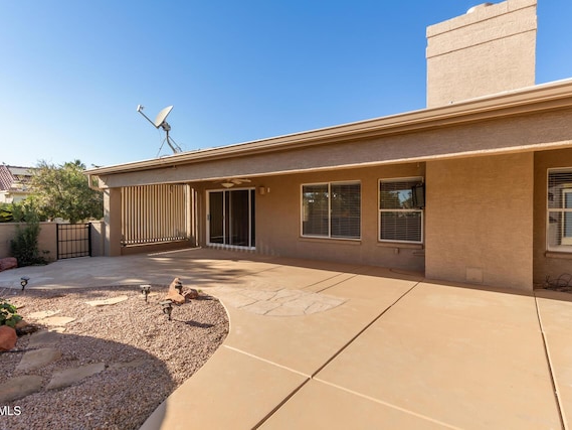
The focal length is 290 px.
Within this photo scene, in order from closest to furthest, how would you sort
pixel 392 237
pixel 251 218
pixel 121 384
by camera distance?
pixel 121 384 → pixel 392 237 → pixel 251 218

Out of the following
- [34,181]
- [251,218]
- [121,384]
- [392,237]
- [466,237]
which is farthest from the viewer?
[34,181]

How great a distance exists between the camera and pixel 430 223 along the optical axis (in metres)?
6.53

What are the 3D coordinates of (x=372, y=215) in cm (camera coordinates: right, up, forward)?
(236, 0, 817)

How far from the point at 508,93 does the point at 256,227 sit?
787 cm

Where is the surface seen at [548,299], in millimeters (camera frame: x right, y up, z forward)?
(4466, -1443, 5224)

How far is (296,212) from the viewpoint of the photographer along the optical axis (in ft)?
31.4

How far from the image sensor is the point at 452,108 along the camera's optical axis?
4539mm

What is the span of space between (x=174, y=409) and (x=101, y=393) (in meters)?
0.74

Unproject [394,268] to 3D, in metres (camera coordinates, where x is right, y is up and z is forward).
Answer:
(2.83, -1.40, 7.82)

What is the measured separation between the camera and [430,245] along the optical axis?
6588mm

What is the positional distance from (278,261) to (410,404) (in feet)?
22.2

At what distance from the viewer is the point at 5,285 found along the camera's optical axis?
607cm

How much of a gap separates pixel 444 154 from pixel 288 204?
5517 mm

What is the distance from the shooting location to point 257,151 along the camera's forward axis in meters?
6.88

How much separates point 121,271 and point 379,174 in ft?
24.4

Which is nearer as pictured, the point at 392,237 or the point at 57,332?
the point at 57,332

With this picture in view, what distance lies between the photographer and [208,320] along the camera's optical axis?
4.09 metres

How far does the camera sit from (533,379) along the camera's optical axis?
8.91 ft

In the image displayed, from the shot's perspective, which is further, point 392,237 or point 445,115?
point 392,237

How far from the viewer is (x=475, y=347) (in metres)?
3.34

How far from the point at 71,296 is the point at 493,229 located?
821 cm
